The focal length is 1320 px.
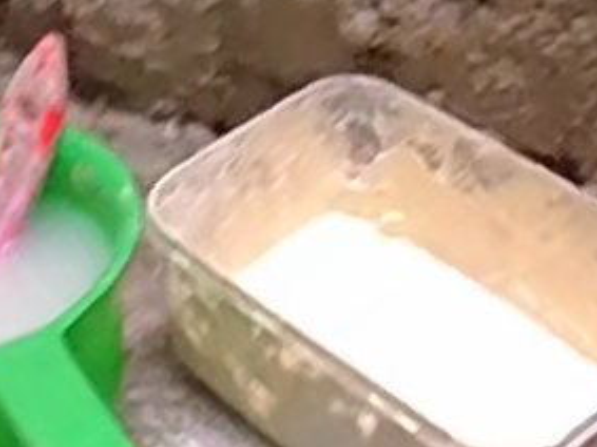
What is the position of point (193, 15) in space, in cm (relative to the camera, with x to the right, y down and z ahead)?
(-4.8, -9.4, 60.1)

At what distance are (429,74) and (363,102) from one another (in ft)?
0.10

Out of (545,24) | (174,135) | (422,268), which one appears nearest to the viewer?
(545,24)

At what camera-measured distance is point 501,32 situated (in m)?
0.53

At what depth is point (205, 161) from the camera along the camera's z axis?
535 millimetres

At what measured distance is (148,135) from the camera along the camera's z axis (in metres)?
0.65

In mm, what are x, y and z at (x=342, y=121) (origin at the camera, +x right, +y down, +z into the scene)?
(19, -44, 576)

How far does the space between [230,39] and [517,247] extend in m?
0.16

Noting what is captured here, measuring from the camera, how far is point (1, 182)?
49.0 centimetres

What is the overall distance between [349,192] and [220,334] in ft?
0.39

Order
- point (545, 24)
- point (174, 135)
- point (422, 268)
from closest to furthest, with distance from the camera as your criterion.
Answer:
point (545, 24) < point (422, 268) < point (174, 135)

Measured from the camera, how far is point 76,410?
1.253 feet

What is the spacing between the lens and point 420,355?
22.27 inches

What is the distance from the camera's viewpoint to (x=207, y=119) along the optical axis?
0.64m

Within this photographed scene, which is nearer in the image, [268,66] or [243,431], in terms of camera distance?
[243,431]

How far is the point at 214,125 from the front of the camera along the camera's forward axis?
64.2 cm

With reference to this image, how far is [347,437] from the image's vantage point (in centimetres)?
47.5

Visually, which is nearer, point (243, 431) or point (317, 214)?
point (243, 431)

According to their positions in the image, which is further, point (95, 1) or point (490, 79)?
point (95, 1)

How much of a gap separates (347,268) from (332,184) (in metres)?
0.04

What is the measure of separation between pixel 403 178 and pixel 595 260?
0.09m

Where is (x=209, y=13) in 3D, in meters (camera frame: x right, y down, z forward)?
(-0.040, -0.094, 0.595)

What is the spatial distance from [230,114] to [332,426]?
0.681 ft
